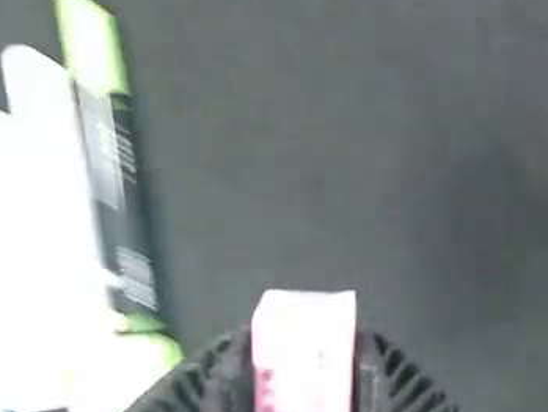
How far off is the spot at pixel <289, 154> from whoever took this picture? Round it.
22 centimeters, roughly.

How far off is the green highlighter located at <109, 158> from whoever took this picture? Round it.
23 centimeters, roughly.

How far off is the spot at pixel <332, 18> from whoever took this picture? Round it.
23 centimeters, roughly.

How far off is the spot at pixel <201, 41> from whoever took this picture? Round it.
23 centimeters, roughly.

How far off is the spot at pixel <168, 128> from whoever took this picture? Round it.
23 centimeters, roughly.

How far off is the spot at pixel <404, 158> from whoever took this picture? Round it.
22 centimeters, roughly.

